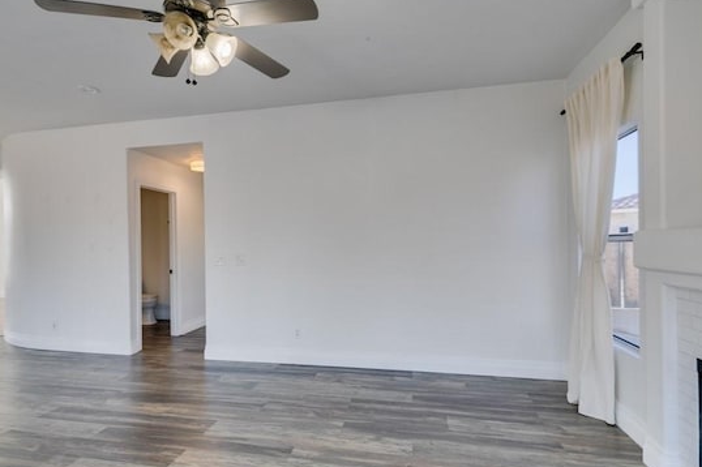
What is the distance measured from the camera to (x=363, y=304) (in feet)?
13.3

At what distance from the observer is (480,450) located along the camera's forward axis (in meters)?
2.46

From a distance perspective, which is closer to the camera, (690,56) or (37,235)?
(690,56)

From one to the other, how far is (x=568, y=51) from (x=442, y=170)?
54.2 inches

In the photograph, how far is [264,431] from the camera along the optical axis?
2690 mm

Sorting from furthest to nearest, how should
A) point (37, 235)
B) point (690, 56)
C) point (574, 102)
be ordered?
point (37, 235), point (574, 102), point (690, 56)

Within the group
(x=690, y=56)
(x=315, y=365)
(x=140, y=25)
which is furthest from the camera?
(x=315, y=365)

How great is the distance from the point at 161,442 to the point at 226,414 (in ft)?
1.75

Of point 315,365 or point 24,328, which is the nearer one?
point 315,365

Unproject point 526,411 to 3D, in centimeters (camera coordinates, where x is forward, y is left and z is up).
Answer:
(302, -136, -139)

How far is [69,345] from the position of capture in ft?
15.4

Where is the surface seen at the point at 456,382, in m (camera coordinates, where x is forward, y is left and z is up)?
(3.62, -0.98, -1.41)

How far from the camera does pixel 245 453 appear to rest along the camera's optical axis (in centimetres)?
240

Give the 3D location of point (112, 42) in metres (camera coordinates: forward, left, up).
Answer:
(2.76, 1.75, 1.40)

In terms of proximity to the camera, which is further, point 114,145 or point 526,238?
point 114,145

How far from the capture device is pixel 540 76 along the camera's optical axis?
361 centimetres

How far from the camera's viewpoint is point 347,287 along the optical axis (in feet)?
13.4

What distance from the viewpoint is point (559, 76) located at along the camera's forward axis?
361cm

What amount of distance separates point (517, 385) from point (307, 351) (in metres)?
2.10

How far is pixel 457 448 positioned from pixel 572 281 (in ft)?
6.55

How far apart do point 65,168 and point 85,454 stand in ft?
12.7

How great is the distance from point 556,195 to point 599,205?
0.89 meters

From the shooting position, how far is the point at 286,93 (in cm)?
384
